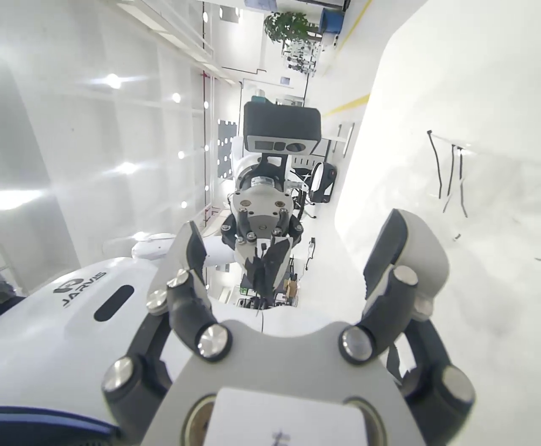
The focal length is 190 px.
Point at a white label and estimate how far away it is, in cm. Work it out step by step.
Location: (245, 417)
Edges: (211, 416), (362, 416)
Span in pixels = 362 − 211 = 151 px
Real span ≈ 3.8 cm
Distance from the camera = focal length × real span ÷ span in pixels = 190 × 3.8 ÷ 151 = 4.8 cm
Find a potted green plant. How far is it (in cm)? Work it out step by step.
Location: (282, 27)
Edges: (264, 27), (313, 25)
Span in pixels = √((313 − 264)² + (27 − 25)²) = 49 px
Real span ≈ 113.0 cm
Distance from the camera = focal length × real span ÷ span in pixels = 190 × 113.0 ÷ 49 = 438.2 cm
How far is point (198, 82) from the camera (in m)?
6.718
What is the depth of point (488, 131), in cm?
22.3
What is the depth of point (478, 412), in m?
0.183
